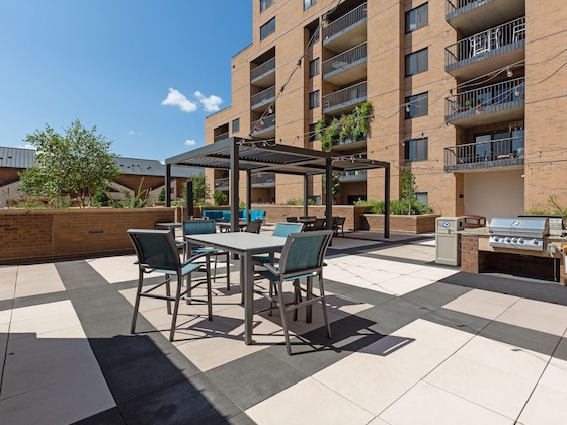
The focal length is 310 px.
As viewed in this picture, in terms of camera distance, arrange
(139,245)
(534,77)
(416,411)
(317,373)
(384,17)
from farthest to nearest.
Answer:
1. (384,17)
2. (534,77)
3. (139,245)
4. (317,373)
5. (416,411)

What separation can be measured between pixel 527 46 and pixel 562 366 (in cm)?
1627

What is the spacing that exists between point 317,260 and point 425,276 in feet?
11.5

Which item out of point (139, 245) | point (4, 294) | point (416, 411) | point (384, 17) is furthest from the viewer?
point (384, 17)

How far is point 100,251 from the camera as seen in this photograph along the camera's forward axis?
8708 millimetres

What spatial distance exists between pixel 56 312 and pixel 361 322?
12.6ft

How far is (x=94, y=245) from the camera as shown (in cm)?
862

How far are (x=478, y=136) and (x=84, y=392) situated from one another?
19344 millimetres

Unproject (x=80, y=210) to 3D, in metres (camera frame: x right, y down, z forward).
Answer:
(-5.40, -0.04, 8.43)

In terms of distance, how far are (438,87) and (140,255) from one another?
1830cm

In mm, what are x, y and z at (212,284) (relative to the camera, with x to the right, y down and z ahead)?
(-1210, 1237, 5294)

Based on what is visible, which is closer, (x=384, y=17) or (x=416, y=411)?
(x=416, y=411)

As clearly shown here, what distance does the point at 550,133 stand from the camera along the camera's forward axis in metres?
12.7

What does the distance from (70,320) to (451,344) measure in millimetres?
4250

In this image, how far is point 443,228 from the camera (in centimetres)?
690

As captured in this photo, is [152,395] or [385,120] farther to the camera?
[385,120]

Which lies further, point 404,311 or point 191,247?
point 191,247

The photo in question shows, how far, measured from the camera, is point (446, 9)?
16.1 metres

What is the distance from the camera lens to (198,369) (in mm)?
2590

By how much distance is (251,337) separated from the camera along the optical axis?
3.11 metres

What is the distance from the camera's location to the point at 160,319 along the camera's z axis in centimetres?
374

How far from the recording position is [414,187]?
1757 centimetres

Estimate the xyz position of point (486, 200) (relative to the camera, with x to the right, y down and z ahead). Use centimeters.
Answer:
(1105, -63, 1627)
